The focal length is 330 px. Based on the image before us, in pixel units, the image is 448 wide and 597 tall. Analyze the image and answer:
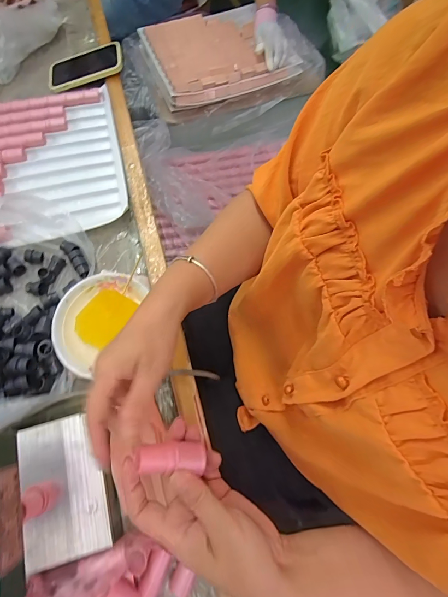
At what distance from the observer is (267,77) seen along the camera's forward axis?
87.5 centimetres

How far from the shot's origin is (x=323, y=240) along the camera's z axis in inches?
9.87

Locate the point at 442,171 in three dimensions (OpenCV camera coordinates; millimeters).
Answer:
(121, -74, 192)

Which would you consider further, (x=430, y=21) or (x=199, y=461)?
(x=199, y=461)

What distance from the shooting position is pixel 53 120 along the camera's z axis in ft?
1.741

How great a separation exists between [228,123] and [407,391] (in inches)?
35.83

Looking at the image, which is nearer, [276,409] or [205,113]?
[276,409]

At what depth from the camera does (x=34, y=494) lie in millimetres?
311

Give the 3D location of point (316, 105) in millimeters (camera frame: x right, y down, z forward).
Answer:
(78, -169, 275)

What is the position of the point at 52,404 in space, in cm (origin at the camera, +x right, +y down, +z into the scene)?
(-20.5, 12.0, 38.9)

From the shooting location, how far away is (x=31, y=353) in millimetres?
392

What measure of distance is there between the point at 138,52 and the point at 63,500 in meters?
1.091

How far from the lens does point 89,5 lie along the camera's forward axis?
0.663m

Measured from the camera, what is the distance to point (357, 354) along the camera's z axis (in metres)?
0.266

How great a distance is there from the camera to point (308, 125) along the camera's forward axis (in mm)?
281

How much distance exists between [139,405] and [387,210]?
225mm

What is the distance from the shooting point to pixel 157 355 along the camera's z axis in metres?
0.281

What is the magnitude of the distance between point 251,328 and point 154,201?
1.533 feet

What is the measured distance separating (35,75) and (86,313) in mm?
538

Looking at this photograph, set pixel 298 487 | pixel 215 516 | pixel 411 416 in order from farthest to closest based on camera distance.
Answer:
pixel 298 487
pixel 215 516
pixel 411 416

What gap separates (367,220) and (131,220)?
0.378 metres

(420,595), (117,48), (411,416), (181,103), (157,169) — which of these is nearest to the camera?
(411,416)

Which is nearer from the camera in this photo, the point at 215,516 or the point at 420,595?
the point at 215,516
